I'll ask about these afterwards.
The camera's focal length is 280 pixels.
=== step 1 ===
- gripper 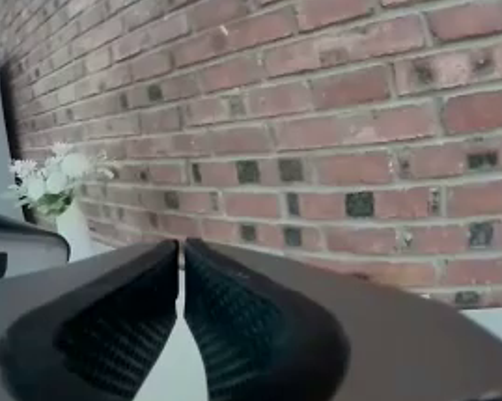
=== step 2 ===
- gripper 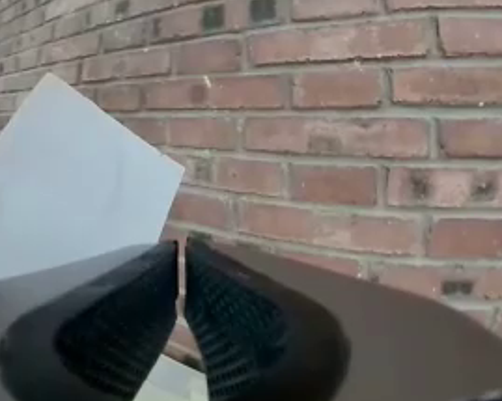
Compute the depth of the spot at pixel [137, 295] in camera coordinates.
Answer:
Roughly 8.4 cm from the viewpoint.
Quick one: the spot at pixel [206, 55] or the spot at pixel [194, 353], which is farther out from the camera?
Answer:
The spot at pixel [194, 353] lies farther out.
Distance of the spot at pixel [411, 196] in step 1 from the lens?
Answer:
The depth is 40.5 cm.
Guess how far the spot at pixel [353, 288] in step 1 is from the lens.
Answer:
Depth: 8.4 cm.
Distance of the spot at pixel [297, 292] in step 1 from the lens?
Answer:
Somewhere near 8.2 cm.
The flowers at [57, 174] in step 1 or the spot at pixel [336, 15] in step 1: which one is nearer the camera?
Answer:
Closer: the spot at pixel [336, 15] in step 1
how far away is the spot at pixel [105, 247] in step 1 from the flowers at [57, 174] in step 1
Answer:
About 38.9 cm apart.
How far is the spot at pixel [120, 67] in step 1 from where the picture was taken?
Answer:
Estimated at 53.2 cm.
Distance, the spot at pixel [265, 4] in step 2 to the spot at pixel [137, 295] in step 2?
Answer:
It comes to 38.5 cm.
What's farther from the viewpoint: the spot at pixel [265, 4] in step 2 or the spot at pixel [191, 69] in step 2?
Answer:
The spot at pixel [191, 69] in step 2 lies farther out.
